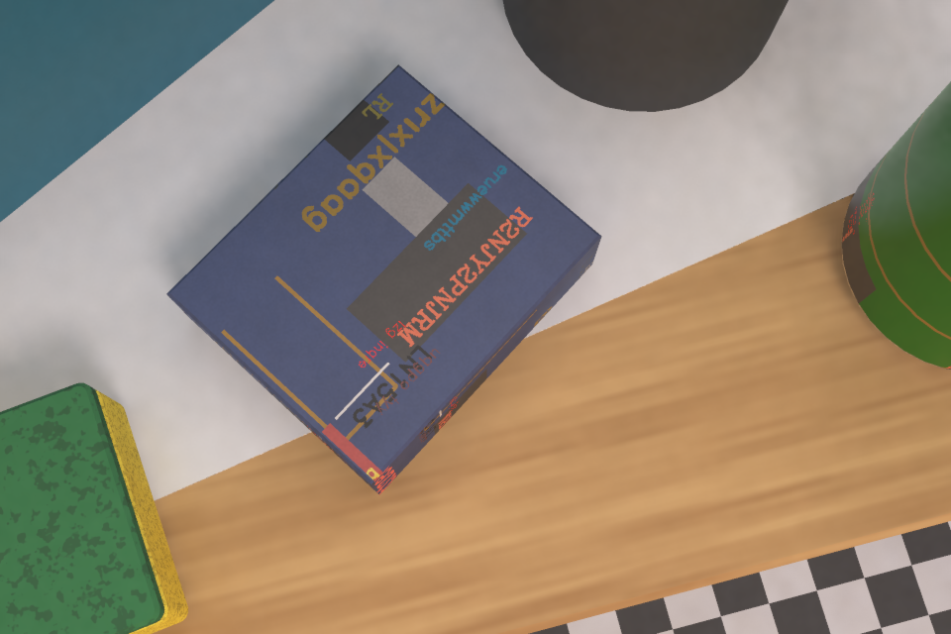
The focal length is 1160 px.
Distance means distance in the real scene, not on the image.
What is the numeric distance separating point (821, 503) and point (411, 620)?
0.110 m

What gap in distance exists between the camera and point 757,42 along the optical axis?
1.021 feet

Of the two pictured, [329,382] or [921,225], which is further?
[329,382]

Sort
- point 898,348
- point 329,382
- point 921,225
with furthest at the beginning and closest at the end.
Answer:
point 898,348
point 329,382
point 921,225

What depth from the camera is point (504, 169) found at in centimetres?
29.7

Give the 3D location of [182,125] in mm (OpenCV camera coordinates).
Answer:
(-83, -54, 328)

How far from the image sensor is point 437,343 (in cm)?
28.5

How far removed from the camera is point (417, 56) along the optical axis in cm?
33.3

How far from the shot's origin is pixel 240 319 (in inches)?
11.30

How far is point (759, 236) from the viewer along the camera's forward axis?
12.62 inches

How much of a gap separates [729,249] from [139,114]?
0.557 ft

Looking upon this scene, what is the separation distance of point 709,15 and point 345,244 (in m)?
0.105

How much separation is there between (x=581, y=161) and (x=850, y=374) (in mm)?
93

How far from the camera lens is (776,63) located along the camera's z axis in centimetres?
33.3

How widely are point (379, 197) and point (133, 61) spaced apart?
0.078 metres

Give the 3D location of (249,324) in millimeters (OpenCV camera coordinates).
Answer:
(-56, 2, 287)

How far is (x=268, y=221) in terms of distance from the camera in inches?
11.55

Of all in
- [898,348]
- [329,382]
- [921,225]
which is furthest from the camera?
[898,348]

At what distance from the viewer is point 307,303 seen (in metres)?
0.288

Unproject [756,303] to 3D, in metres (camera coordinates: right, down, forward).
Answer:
(0.076, -0.004, 0.316)

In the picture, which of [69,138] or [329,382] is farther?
[69,138]

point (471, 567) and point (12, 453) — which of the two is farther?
point (471, 567)

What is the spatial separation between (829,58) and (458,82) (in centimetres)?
10.7
